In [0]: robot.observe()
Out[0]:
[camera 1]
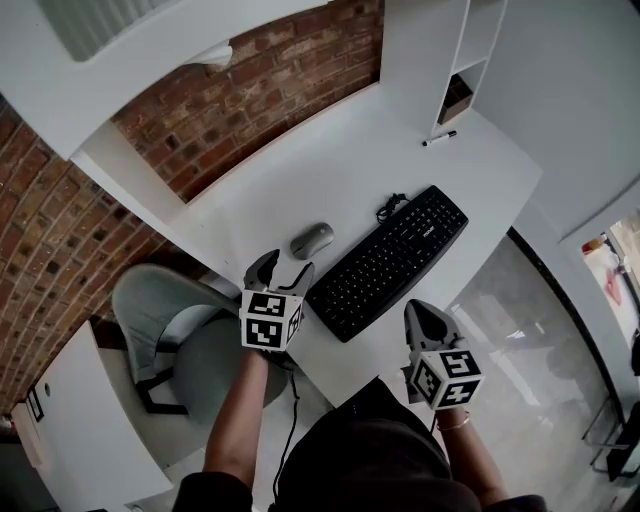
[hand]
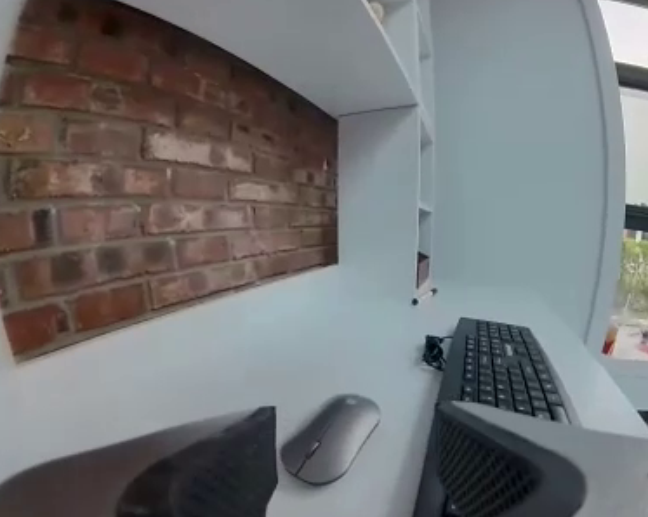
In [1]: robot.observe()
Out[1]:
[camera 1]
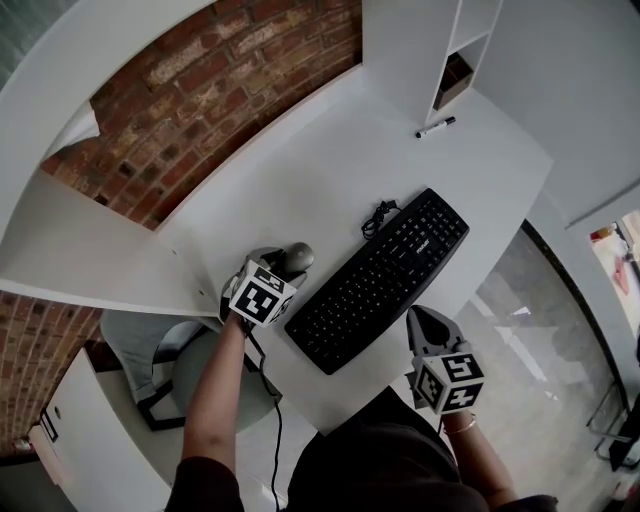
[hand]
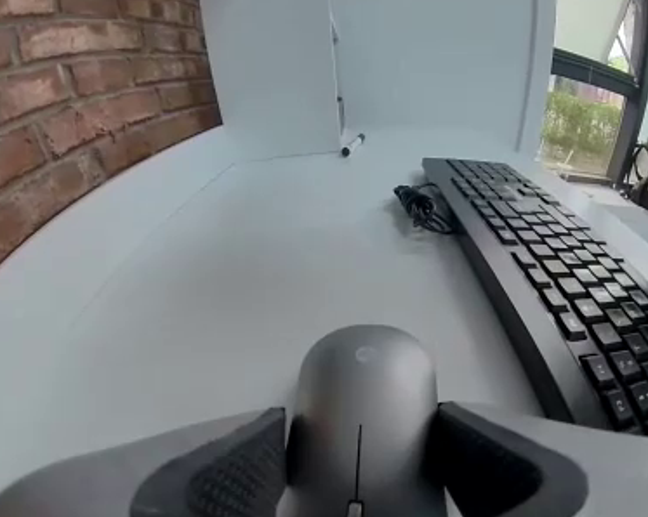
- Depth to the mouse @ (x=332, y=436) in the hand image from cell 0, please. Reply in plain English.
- Its depth is about 19.4 centimeters.
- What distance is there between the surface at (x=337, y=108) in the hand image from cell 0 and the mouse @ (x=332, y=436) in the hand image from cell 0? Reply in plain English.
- Around 71.4 centimeters, point to point.
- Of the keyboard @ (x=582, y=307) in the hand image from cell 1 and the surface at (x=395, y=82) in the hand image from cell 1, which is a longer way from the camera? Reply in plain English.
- I think the surface at (x=395, y=82) in the hand image from cell 1.
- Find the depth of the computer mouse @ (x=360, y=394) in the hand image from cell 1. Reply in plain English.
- It's 8.7 centimeters away.
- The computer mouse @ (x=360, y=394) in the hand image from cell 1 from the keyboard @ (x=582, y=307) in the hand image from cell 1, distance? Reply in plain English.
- It comes to 13.5 centimeters.
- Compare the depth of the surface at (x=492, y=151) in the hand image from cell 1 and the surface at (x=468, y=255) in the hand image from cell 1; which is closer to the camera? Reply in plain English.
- The surface at (x=468, y=255) in the hand image from cell 1 is in front.
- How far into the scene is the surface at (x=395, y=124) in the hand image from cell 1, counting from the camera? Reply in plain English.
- The camera is 95.4 centimeters from the surface at (x=395, y=124) in the hand image from cell 1.
